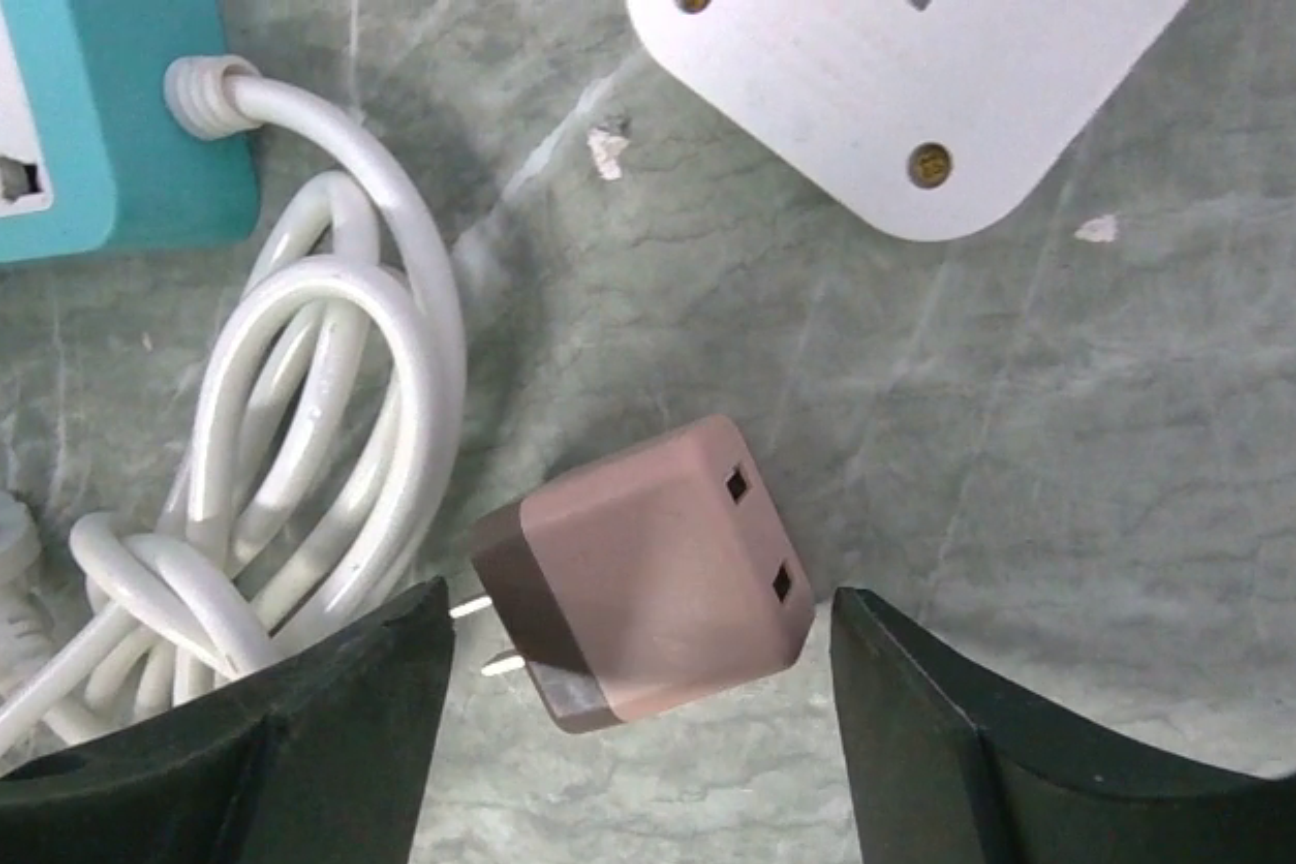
[request] Given that the white socket block located at (904,83) won't move, must the plug go left or right to reach it?
[reply] right
[request] If someone slid the white socket block located at (904,83) over to the plug, would it travel up or down in the frame?
[reply] down
[request] With the gripper fingers opening to 8 cm, is the plug narrow enough to fit between them?
[reply] yes
